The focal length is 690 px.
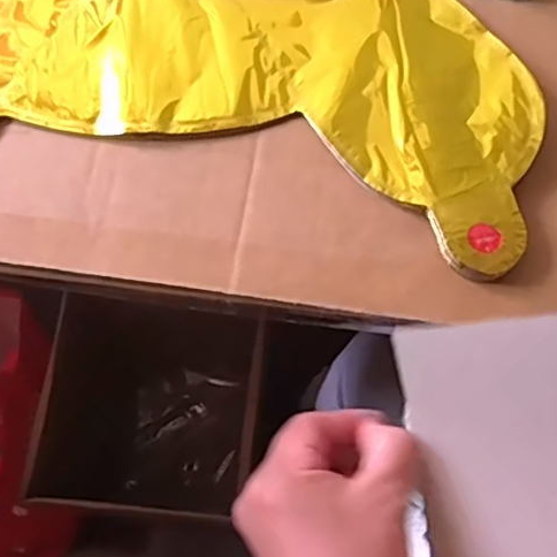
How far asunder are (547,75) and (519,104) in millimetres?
40

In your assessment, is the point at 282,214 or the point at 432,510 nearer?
the point at 432,510

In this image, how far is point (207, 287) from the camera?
33.8 cm

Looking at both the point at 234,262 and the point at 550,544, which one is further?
the point at 234,262

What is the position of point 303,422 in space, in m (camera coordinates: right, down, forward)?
(0.012, 0.066, 0.315)

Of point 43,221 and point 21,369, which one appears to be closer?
point 43,221

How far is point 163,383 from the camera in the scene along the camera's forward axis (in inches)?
42.86

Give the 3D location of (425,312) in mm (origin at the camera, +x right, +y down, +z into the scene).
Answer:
(70, 16, 328)

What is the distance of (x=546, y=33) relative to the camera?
38.6cm

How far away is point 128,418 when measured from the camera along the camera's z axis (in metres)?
1.068

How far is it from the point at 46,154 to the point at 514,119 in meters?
0.246

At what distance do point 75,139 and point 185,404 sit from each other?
0.771m

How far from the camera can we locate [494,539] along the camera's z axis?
0.299 metres

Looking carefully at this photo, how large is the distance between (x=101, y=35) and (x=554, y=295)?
27.7cm

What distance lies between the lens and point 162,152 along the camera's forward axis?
0.364 m

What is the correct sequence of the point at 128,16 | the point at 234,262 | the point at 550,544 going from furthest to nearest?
1. the point at 128,16
2. the point at 234,262
3. the point at 550,544

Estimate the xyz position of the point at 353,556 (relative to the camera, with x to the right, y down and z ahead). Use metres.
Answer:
(0.031, 0.112, 0.276)

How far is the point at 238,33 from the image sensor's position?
388 mm

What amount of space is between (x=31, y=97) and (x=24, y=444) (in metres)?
0.500

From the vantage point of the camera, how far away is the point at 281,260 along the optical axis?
34.2 cm

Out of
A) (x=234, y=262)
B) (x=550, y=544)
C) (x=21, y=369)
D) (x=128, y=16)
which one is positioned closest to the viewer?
(x=550, y=544)

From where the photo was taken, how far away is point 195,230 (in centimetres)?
34.9

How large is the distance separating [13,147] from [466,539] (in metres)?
0.303
